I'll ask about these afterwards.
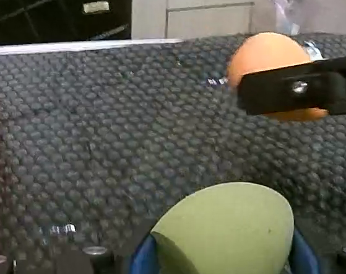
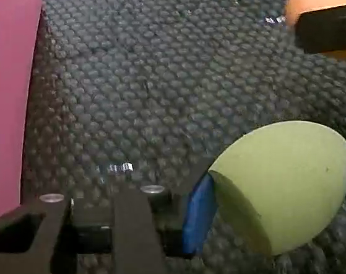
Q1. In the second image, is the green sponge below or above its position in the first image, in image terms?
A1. above

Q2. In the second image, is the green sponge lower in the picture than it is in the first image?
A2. no

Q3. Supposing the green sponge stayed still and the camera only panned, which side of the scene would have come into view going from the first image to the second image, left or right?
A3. left

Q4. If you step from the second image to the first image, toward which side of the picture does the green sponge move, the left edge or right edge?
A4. left edge

